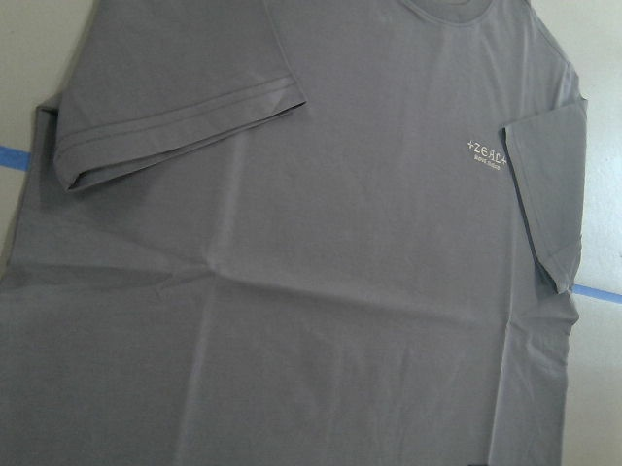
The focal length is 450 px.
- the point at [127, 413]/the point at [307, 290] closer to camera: point at [127, 413]
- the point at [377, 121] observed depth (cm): 36
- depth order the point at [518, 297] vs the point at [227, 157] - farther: point at [518, 297]
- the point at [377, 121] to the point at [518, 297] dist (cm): 22
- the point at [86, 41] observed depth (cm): 25
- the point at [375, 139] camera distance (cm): 36
